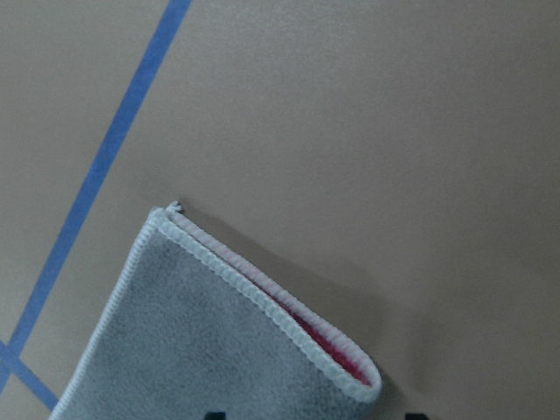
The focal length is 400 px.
The photo places the surface at <355, 196> at a depth of 15.9 cm.
The photo places the surface at <295, 149> at a depth of 16.5 cm.
The photo places the surface at <72, 324> at a depth of 21.1 cm.
